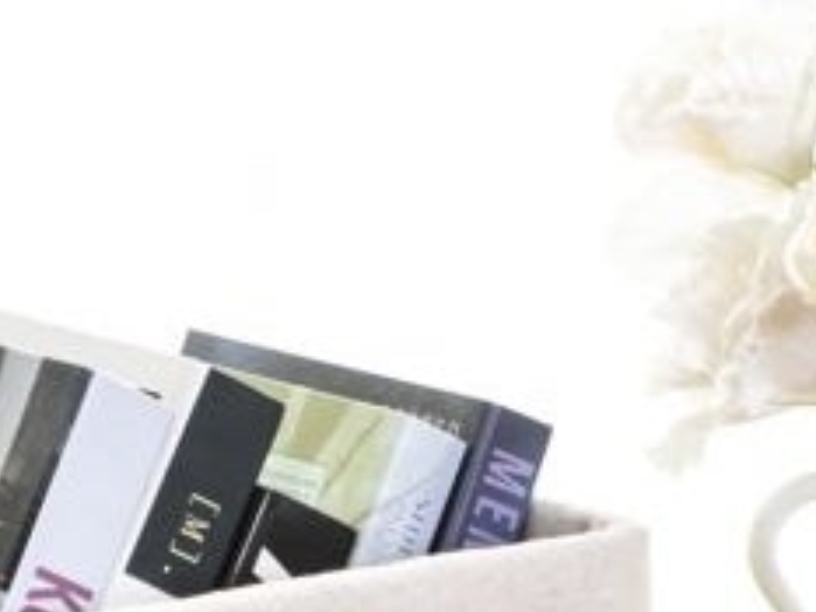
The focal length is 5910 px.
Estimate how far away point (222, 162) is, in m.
2.310
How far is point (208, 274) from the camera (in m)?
2.317
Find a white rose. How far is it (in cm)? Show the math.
Position in the image: (744, 333)
Endpoints: (691, 459), (754, 208)
Size in the image = √((754 − 691)² + (459 − 208)²) = 259 px
True size ≈ 8.7 cm
Distance from the camera = focal length × true size / size in the image = 5910 × 8.7 / 259 = 198.5 cm
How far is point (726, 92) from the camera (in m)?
1.979
